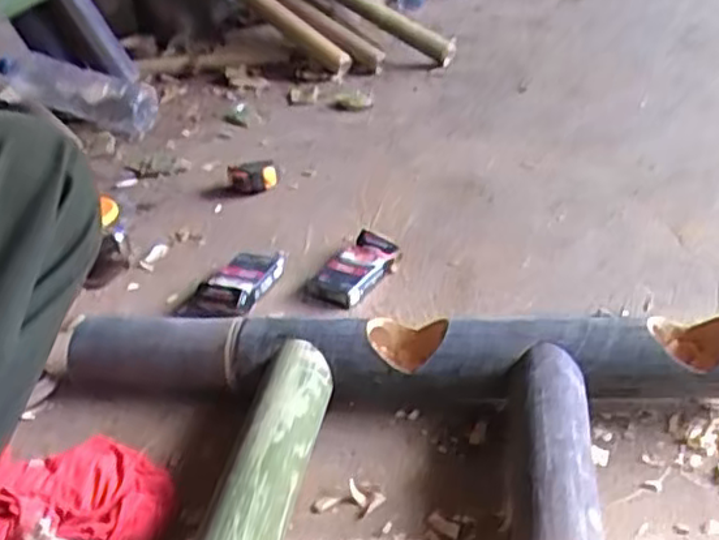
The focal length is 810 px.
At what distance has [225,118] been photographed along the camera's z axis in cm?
135.0

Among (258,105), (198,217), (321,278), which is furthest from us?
(258,105)

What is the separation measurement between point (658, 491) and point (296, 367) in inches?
12.04

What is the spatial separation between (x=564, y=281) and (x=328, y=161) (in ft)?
1.639

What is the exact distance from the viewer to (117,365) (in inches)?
30.00

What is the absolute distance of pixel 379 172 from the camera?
114.2 centimetres

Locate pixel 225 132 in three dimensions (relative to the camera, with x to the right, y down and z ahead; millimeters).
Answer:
(-217, -224, 1311)

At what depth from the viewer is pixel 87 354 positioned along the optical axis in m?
0.771

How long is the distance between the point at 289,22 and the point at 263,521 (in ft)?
3.571

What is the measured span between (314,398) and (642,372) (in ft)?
0.890

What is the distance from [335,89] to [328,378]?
857mm

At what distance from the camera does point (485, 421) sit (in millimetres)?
708

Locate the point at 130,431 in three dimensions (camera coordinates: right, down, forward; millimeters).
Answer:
(-212, 149, 746)

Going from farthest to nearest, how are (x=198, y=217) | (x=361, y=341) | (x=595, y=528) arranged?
(x=198, y=217)
(x=361, y=341)
(x=595, y=528)

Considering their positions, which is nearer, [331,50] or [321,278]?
[321,278]

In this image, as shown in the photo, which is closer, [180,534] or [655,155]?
[180,534]

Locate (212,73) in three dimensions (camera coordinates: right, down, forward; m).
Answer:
(-0.267, -0.357, 1.468)

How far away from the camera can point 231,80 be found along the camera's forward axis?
146.0 centimetres

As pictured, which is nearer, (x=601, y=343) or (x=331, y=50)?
(x=601, y=343)

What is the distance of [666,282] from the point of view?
0.874 metres

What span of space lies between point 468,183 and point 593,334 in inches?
17.54

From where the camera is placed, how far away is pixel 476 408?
0.712m

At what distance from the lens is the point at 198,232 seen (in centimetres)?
103.1
